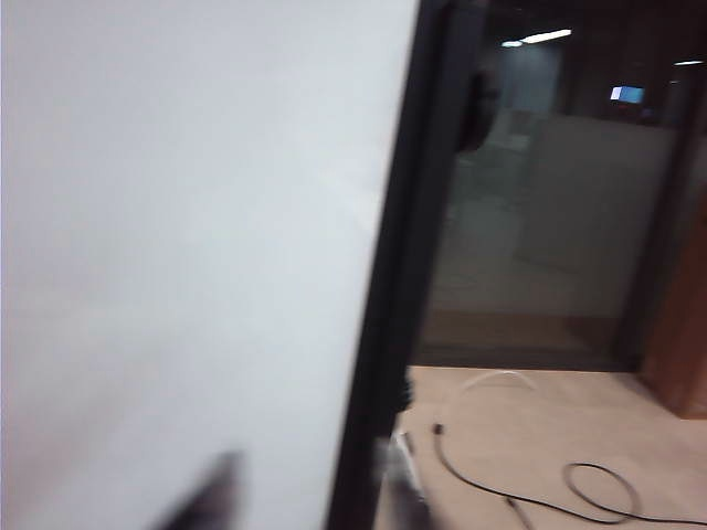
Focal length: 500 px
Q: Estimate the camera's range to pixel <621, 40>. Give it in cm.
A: 206.3 cm
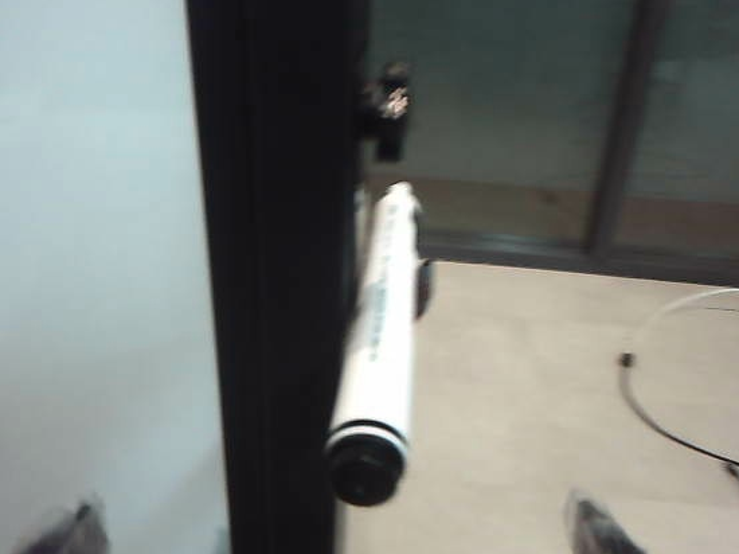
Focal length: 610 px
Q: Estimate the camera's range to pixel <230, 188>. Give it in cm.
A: 14.4 cm
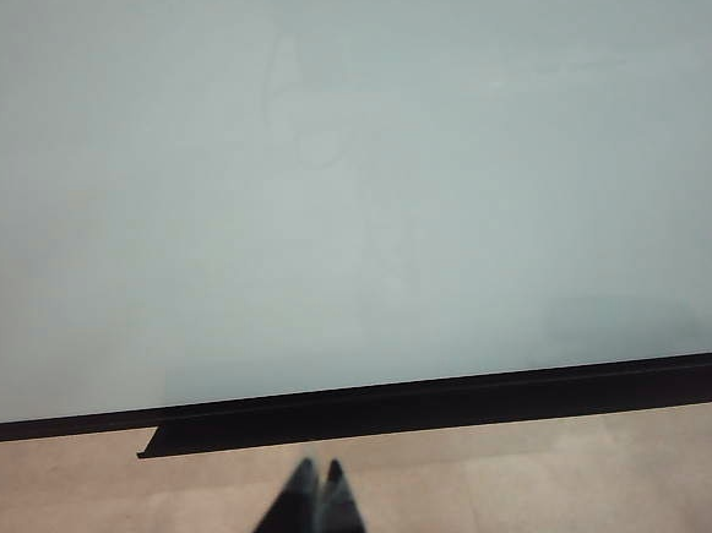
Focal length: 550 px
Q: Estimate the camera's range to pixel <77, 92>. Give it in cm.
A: 32.2 cm
